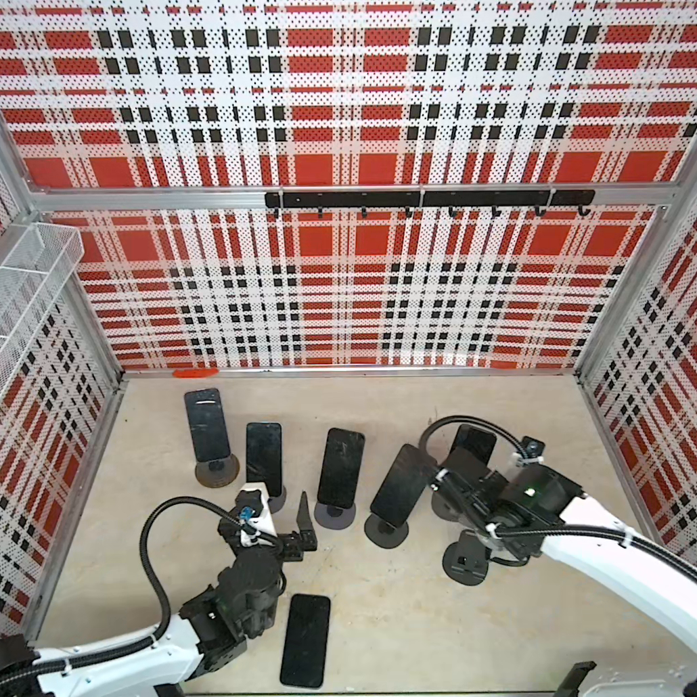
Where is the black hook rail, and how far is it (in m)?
(407, 199), 0.896 m
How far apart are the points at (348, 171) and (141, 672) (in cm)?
84.0
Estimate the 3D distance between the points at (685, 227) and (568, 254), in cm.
20.0
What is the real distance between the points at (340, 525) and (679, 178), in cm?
88.7
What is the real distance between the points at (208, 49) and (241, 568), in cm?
75.6
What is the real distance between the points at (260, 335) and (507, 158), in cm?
64.5
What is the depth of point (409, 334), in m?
1.222
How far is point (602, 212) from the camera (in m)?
0.959
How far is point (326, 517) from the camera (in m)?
0.983
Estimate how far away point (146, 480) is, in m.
1.051
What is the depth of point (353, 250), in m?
1.030
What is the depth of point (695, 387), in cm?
90.2
